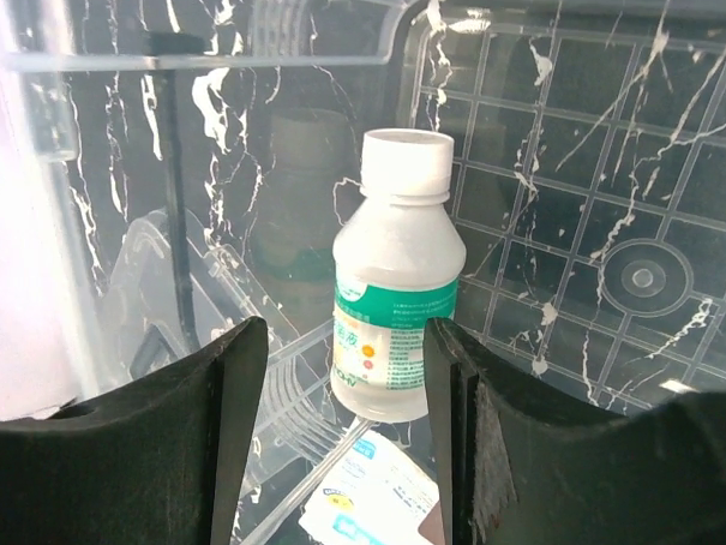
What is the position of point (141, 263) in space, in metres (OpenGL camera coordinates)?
(-0.149, 0.006, -0.318)

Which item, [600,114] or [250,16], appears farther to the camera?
[250,16]

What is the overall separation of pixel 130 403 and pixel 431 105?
137 millimetres

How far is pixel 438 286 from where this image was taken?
0.502ft

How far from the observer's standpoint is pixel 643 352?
0.502ft

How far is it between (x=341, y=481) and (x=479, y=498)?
0.187 m

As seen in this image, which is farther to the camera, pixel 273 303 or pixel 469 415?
pixel 273 303

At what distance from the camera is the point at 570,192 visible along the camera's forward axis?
15.0 centimetres

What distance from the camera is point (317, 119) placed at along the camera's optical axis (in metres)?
0.200

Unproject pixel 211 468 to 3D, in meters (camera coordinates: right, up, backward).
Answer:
(-0.030, -0.038, -0.092)

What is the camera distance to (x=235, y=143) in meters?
0.235

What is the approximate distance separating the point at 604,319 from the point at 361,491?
6.08 inches

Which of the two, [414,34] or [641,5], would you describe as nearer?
[641,5]

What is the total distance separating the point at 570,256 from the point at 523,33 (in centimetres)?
7.2

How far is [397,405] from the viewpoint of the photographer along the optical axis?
0.170 metres

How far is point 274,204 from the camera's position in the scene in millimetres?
234

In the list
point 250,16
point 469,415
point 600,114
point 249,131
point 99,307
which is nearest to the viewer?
point 469,415

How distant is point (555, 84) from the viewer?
14.3 cm

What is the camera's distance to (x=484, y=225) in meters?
0.172

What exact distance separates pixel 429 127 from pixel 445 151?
32 millimetres

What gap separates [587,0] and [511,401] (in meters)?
0.118

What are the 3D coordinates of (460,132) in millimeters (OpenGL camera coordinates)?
(34, 49, -165)

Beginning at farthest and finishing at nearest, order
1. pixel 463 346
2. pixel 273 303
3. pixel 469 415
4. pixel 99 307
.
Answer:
pixel 99 307 > pixel 273 303 > pixel 463 346 > pixel 469 415
